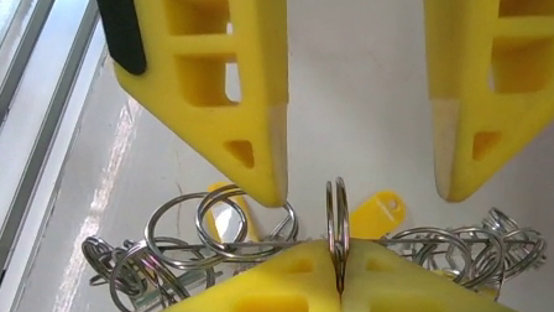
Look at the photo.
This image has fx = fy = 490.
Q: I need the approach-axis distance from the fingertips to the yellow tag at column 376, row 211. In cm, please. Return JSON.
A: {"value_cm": 15.0}
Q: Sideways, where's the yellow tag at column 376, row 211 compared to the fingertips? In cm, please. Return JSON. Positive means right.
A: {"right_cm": 2.2}
